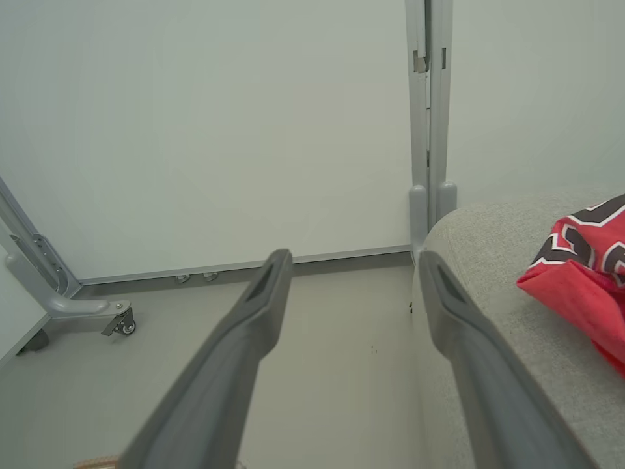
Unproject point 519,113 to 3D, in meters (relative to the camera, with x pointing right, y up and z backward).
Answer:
(0.407, 0.240, -0.586)

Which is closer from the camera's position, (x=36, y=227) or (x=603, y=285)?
(x=603, y=285)

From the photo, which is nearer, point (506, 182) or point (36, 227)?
point (506, 182)

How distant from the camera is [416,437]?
48.5cm

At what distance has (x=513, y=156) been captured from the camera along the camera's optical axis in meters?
0.632

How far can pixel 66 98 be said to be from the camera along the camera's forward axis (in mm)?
670

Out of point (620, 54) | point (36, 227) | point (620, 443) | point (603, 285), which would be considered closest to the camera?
point (620, 443)

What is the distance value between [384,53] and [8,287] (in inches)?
37.07

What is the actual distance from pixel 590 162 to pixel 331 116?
0.560 meters

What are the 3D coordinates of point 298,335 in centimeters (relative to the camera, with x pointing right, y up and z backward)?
(-3.0, -22.2, -71.3)

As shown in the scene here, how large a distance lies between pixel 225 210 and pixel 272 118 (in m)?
0.250

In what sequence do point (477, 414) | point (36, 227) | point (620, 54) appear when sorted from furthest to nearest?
point (36, 227) > point (620, 54) > point (477, 414)

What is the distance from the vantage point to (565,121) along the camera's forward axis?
1.908 ft

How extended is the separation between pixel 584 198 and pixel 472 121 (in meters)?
0.343

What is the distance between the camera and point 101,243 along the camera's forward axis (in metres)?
0.870

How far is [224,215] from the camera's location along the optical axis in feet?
2.578

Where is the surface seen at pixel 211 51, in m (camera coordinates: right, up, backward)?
(-0.185, 0.336, -0.597)

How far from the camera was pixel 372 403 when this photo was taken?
547mm

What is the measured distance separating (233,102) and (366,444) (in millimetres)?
655

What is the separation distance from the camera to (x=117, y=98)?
2.165 ft

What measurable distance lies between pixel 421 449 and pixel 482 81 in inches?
25.28

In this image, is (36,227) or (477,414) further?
(36,227)

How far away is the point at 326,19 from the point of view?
0.549m
